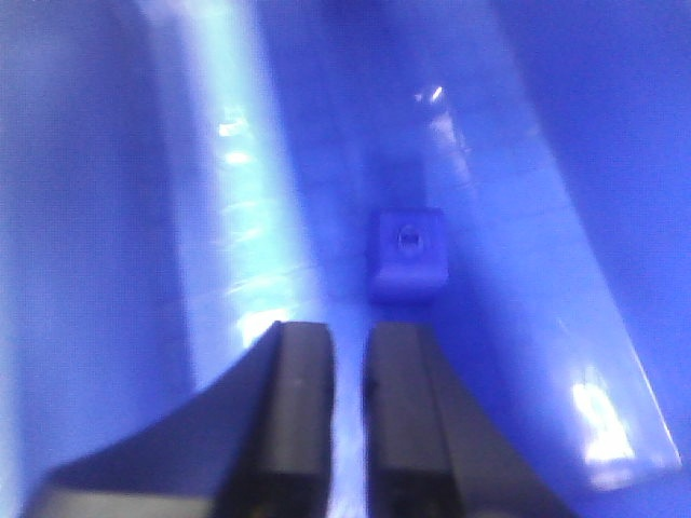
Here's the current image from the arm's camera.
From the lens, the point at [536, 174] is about 0.405m away.
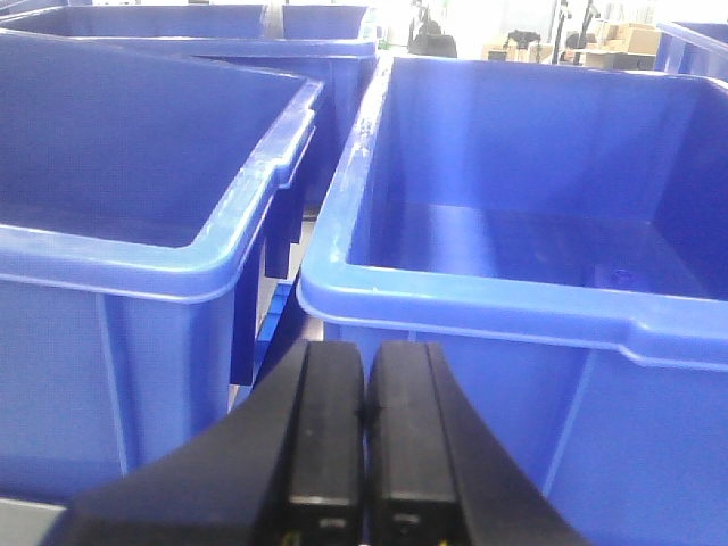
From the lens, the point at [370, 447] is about 0.086m away.
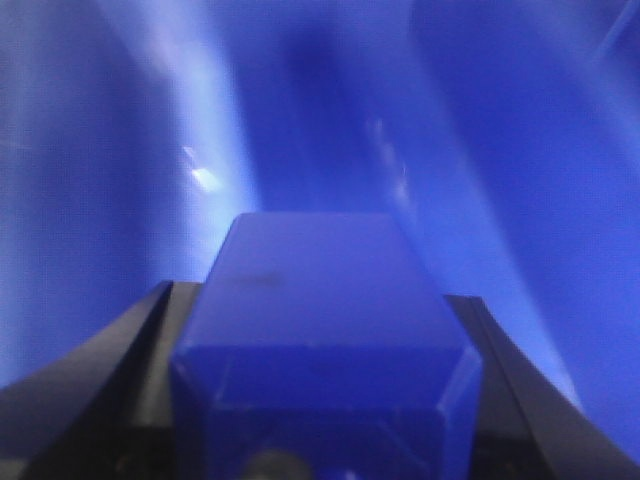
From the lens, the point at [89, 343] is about 0.085m away.
